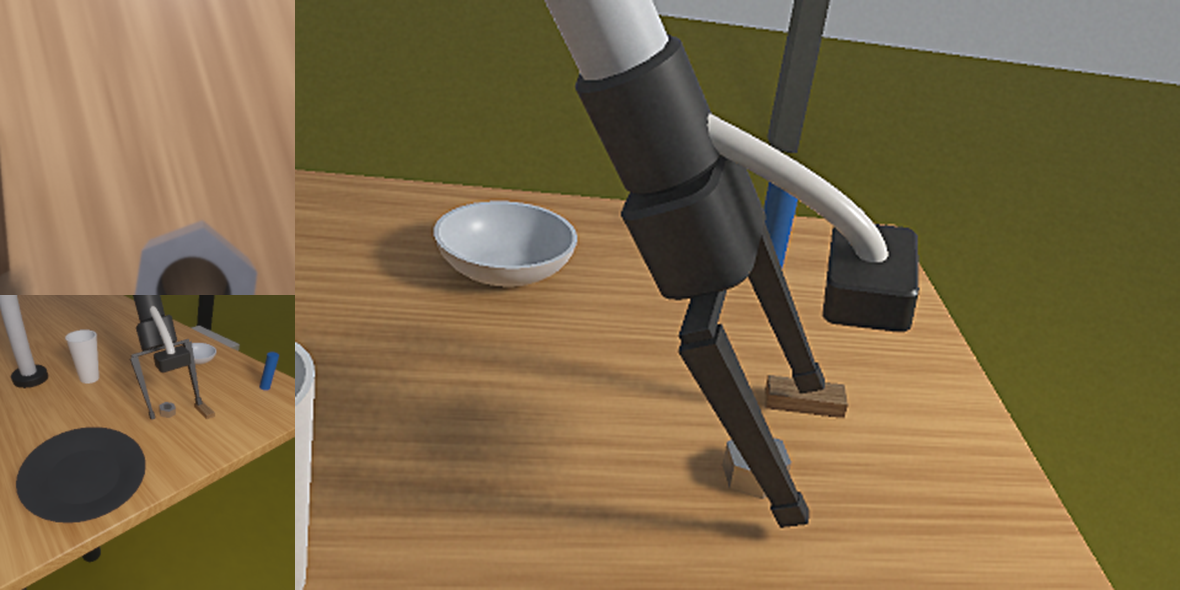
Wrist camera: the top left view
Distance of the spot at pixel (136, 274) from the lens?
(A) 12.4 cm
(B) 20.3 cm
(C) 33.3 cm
A
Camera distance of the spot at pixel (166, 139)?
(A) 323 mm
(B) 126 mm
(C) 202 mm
B
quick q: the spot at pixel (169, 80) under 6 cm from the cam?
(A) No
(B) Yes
A
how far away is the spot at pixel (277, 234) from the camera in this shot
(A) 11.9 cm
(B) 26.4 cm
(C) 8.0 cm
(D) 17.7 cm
A
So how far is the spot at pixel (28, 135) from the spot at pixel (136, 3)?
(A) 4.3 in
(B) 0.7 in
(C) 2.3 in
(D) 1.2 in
C
